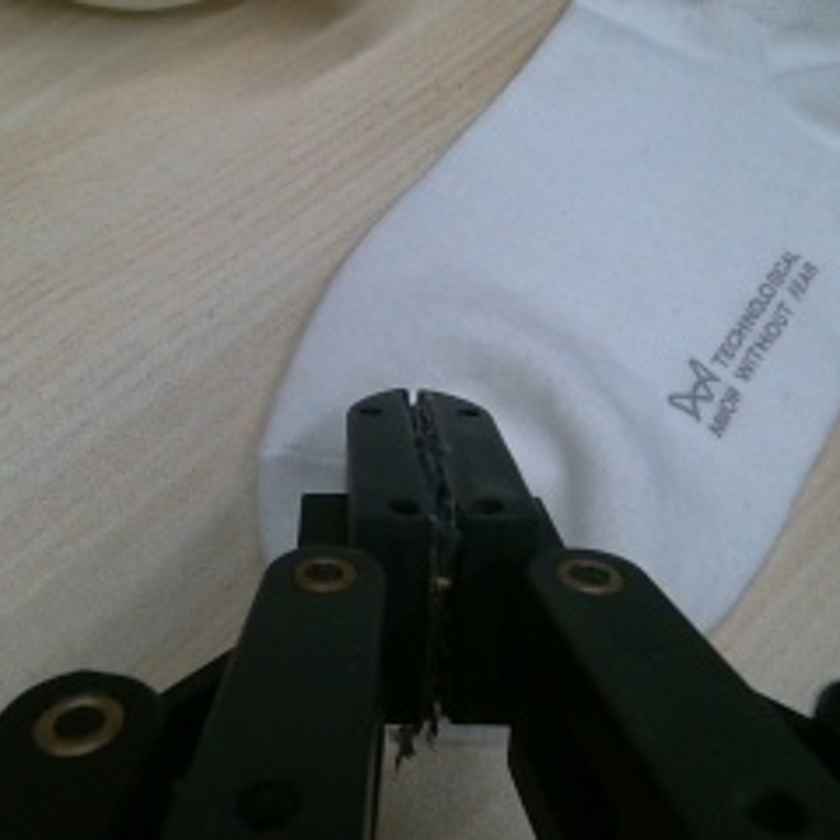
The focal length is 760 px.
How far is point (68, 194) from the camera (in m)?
0.13
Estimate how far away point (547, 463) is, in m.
0.12
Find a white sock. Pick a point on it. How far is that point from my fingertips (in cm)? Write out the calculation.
Where the fingertips would meet: at (411, 470), depth ≈ 11.4 cm
White sock: at (628, 274), depth ≈ 13.7 cm
Ahead = object depth − fingertip depth = 13.7 − 11.4 = 2.3 cm
Right of the fingertips ≈ 4.1 cm
Down from the fingertips ≈ -3.4 cm
Distance = √(ahead² + right² + down²) = √(2.3² + 4.1² + (-3.4)²) = 5.8 cm
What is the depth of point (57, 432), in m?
0.11
